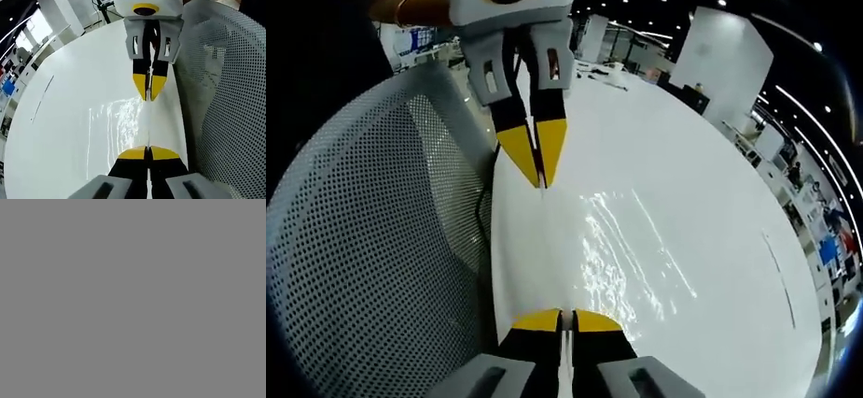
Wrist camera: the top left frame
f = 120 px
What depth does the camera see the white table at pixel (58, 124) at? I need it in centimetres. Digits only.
30.7
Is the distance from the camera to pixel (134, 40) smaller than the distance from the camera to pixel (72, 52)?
Yep.
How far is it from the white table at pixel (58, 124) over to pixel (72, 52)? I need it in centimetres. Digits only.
51.5
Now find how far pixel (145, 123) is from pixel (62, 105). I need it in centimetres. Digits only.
29.2
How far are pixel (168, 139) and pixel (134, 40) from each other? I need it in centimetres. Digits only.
16.8
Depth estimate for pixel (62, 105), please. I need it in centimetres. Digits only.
34.9
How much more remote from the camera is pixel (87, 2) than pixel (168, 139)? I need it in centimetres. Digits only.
300.3
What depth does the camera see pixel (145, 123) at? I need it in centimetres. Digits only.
21.9
